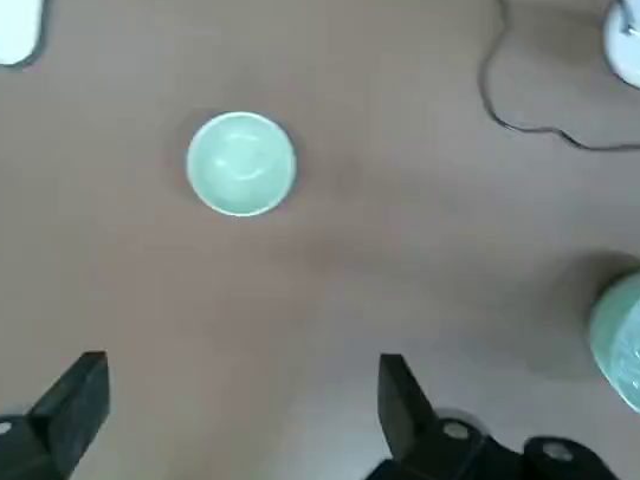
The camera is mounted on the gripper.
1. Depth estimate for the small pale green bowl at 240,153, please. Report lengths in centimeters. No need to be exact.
The camera is 57 cm from the small pale green bowl at 240,153.
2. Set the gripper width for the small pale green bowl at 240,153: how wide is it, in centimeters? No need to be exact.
About 13 cm.
